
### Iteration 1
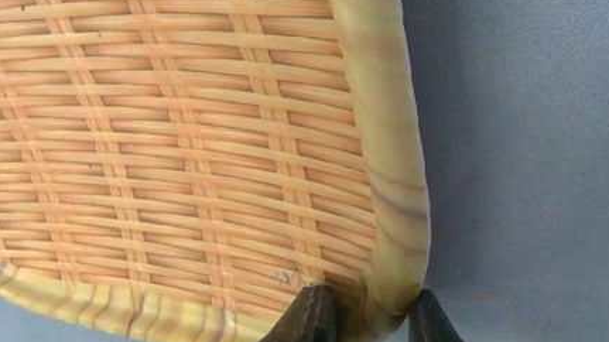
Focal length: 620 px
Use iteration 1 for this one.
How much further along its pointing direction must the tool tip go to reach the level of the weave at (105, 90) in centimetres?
4.1 centimeters


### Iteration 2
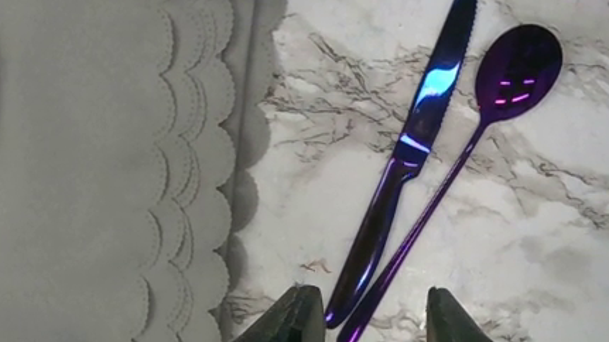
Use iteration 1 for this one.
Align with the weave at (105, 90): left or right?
left

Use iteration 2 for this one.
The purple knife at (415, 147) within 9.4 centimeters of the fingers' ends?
no

